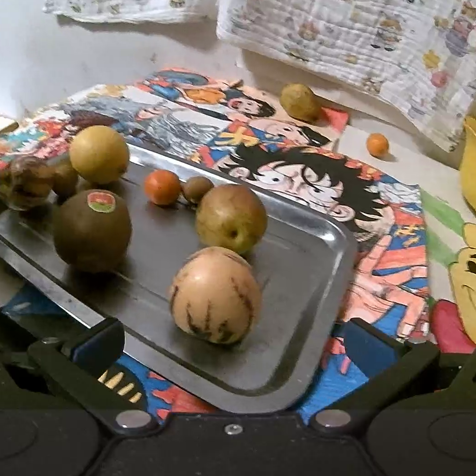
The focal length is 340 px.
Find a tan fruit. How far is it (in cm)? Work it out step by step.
Location: (213, 291)
Edges: (191, 334), (242, 258)
Apparent size = √((242 - 191)² + (334 - 258)²) = 92 px
Actual size ≈ 5.0 cm
Depth = focal length × actual size / apparent size = 340 × 5.0 / 92 = 18.5 cm
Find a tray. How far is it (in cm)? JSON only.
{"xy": [302, 261], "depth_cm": 26.8}
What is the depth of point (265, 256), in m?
0.268
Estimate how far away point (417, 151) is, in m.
0.495
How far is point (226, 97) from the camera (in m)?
0.539
